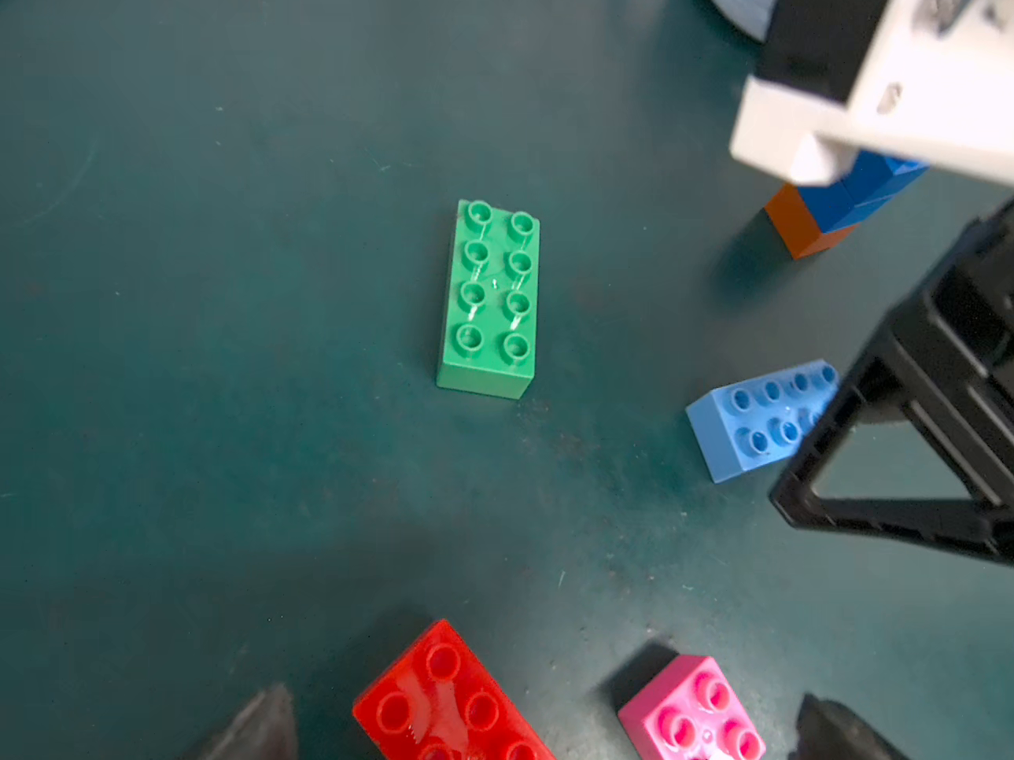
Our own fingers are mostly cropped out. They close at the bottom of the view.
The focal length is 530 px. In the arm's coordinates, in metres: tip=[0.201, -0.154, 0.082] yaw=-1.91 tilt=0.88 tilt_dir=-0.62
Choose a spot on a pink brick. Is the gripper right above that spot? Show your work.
Pink brick: at (693, 734)
Where the gripper would land: (486, 706)
Offset right in the picture ≈ 0.061 m
Offset up in the picture ≈ -0.008 m
Picture right, in the arm's axes = (cos(yaw), sin(yaw)) = (cos(-1.91), sin(-1.91)) = (-0.333, -0.943)
Picture up, in the arm's axes = (-sin(yaw), cos(yaw)) = (0.943, -0.333)
Move = offset right × picture right + offset up × picture up = 0.061 × (-0.333, -0.943) + (-0.008) × (0.943, -0.333) = (-0.028, -0.055) m
New position = tip + move = (0.201, -0.154) + (-0.028, -0.055) = (0.173, -0.209) m
Distance to move = √((-0.028)² + (-0.055)²) = 0.062 m
Lined up (within 0.02 m)? 0.062 ≥ 0.02, so no
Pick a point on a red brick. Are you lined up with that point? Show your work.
Red brick: at (471, 759)
Where the gripper would land: (486, 706)
Offset right in the picture ≈ -0.003 m
Offset up in the picture ≈ -0.012 m
Picture right, in the arm's axes = (cos(yaw), sin(yaw)) = (cos(-1.91), sin(-1.91)) = (-0.333, -0.943)
Picture up, in the arm's axes = (-sin(yaw), cos(yaw)) = (0.943, -0.333)
Move = offset right × picture right + offset up × picture up = -0.003 × (-0.333, -0.943) + (-0.012) × (0.943, -0.333) = (-0.010, 0.007) m
New position = tip + move = (0.201, -0.154) + (-0.010, 0.007) = (0.191, -0.147) m
Distance to move = √((-0.010)² + 0.007²) = 0.012 m
Lined up (within 0.02 m)? 0.012 < 0.02, so yes
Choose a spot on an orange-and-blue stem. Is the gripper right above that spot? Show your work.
Orange-and-blue stem: at (836, 204)
Where the gripper would land: (486, 706)
Offset right in the picture ≈ 0.150 m
Offset up in the picture ≈ 0.190 m
Picture right, in the arm's axes = (cos(yaw), sin(yaw)) = (cos(-1.91), sin(-1.91)) = (-0.333, -0.943)
Picture up, in the arm's axes = (-sin(yaw), cos(yaw)) = (0.943, -0.333)
Move = offset right × picture right + offset up × picture up = 0.150 × (-0.333, -0.943) + 0.190 × (0.943, -0.333) = (0.129, -0.205) m
New position = tip + move = (0.201, -0.154) + (0.129, -0.205) = (0.330, -0.359) m
Distance to move = √(0.129² + (-0.205)²) = 0.242 m
Lined up (within 0.02 m)? 0.242 ≥ 0.02, so no
